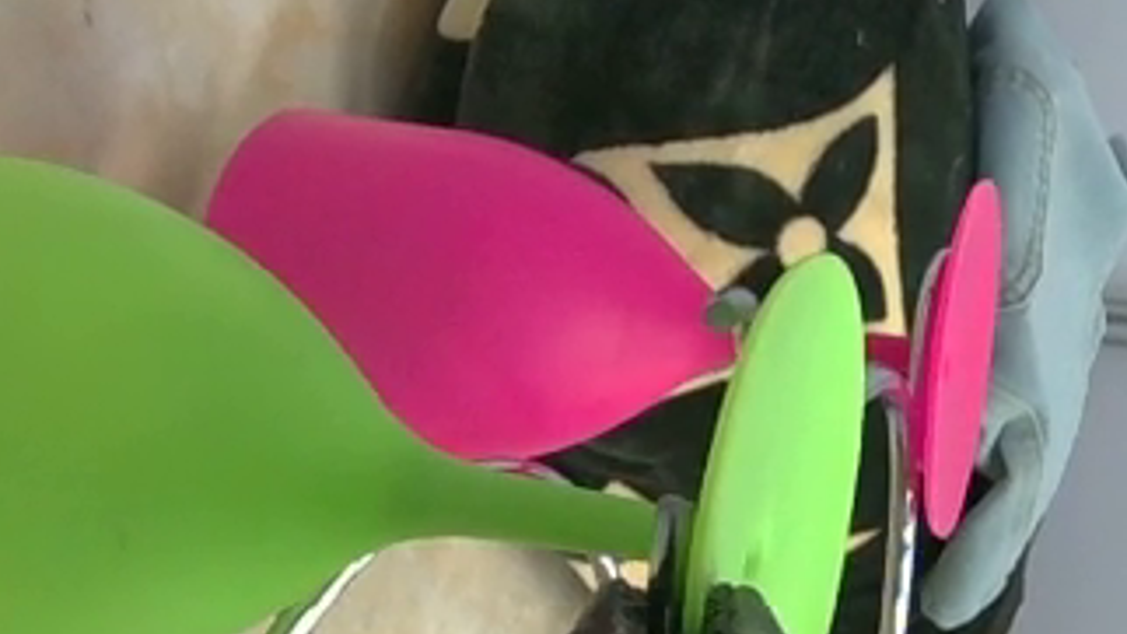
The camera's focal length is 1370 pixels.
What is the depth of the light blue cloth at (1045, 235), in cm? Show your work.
Actual span: about 23.1 cm
Edges: (1017, 565), (1062, 52)
Apparent span = sqrt((1062 - 1017)^2 + (565 - 52)^2) = 515 px
Depth = focal length * actual span / apparent span = 1370 * 23.1 / 515 = 61.5 cm
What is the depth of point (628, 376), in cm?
30.4
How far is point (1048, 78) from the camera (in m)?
0.60
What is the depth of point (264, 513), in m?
0.17
